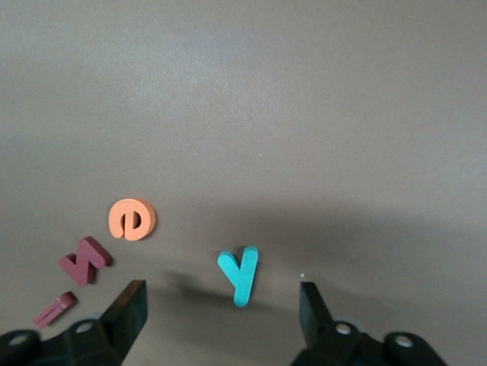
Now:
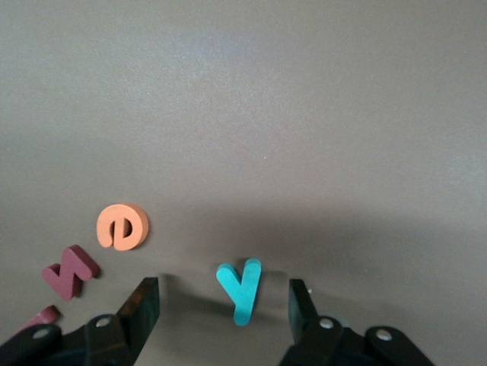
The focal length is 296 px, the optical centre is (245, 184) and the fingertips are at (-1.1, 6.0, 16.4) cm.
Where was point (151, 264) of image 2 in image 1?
[158, 253]
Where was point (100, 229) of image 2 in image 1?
[112, 222]
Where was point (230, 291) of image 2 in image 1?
[230, 276]
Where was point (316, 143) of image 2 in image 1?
[307, 141]
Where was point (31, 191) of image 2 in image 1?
[48, 188]
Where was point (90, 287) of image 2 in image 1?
[103, 274]
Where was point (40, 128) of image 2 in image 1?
[55, 130]
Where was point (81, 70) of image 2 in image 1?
[92, 77]
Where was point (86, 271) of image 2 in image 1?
[100, 259]
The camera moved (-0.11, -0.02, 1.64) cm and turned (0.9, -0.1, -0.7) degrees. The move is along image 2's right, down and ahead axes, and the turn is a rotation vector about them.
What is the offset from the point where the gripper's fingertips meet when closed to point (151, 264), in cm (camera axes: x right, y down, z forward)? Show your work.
Match in image 1: (158, 253)
Lens distortion: small
Without the rotation = (158, 253) rotated by (-0.9, 0.1, 0.7) degrees = (157, 257)
Shift in y = 257 - 264 = -7 px, too small to triangulate
Estimated depth ≈ 16.4 cm
Right of the camera = (x - centre x) · depth / focal length = (151 - 245) · 16.4 / 296 = -5.2 cm
Down from the camera = (y - centre y) · depth / focal length = (264 - 184) · 16.4 / 296 = 4.4 cm
Offset = (right, down, depth) - fingertips = (-5.2, 4.4, 16.4) - (-1.1, 6.0, 16.4) = (-4.1, -1.6, 0.0) cm
Between the fingers? maybe
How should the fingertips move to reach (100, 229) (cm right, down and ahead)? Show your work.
Match in image 1: (112, 222)
Lens distortion: small
Without the rotation = (112, 222) rotated by (-0.9, 0.1, 0.7) degrees = (112, 225)
Shift in x = 112 - 100 = 12 px
Pixels from centre = 112 - 245 = -133 px
Depth = (focal length · move right - pixels from centre · move ahead) / shift = (296 · (-0.11) - (-133) · 1.64) / 12 = (-32.56 - (-218.12)) / 12 = 185.56 / 12 = 15.5 cm
Right of the camera = (x - centre x) · depth / focal length = (100 - 245) · 15.5 / 296 = -7.6 cm
Down from the camera = (y - centre y) · depth / focal length = (229 - 184) · 15.5 / 296 = 2.4 cm
Offset = (right, down, depth) - fingertips = (-7.6, 2.4, 15.5) - (-1.1, 6.0, 16.4) = (-6.5, -3.6, -0.9) cm
Between the fingers? no
